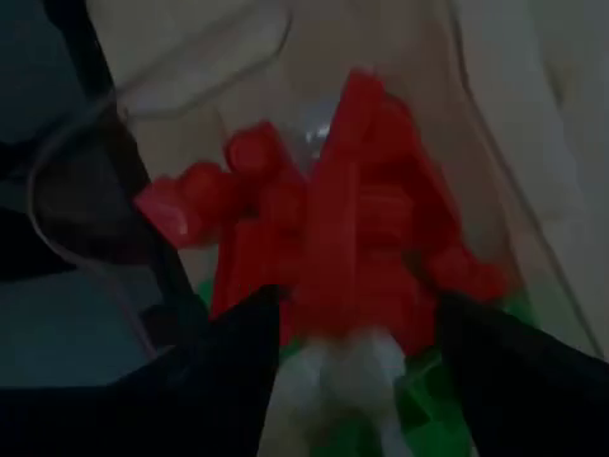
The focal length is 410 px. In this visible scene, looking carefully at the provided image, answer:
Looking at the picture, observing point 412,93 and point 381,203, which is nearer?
point 381,203

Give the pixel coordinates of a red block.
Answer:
(344, 241)

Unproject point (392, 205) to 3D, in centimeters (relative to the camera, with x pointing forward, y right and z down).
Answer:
(19.4, 4.2, -1.1)

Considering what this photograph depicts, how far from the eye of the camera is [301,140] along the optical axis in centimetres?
24.4

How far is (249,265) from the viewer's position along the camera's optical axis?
7.57 inches

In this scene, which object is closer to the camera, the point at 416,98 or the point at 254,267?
the point at 254,267

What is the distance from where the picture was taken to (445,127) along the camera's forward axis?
23.0 cm

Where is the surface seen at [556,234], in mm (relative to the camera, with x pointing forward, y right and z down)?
(226, 143, 3)

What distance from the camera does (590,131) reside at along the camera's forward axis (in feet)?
0.719

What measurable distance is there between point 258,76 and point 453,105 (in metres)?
0.114

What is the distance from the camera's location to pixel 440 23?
0.225 m

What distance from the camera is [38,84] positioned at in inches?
10.51

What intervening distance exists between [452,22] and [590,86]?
0.273 feet

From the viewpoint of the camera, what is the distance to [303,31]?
0.779ft

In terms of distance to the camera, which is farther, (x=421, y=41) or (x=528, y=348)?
(x=421, y=41)

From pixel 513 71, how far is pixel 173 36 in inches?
7.82

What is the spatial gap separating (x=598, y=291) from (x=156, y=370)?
0.250 meters

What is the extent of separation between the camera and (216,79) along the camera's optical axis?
0.248 metres
